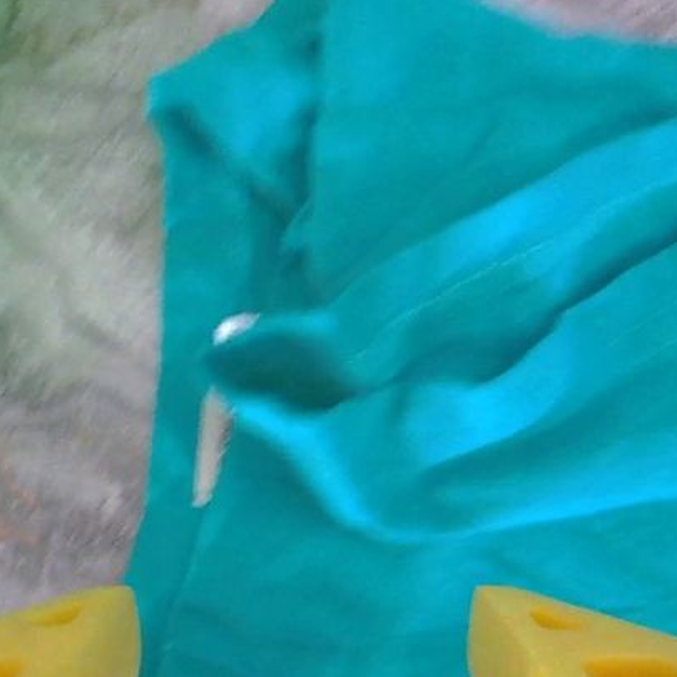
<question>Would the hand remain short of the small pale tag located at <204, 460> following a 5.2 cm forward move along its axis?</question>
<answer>Yes</answer>
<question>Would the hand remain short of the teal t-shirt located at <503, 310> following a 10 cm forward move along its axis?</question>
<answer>No</answer>
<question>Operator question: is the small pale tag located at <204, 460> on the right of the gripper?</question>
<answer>No</answer>
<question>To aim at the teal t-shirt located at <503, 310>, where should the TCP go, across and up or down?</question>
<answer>4.1 cm to the right; 2.6 cm up</answer>
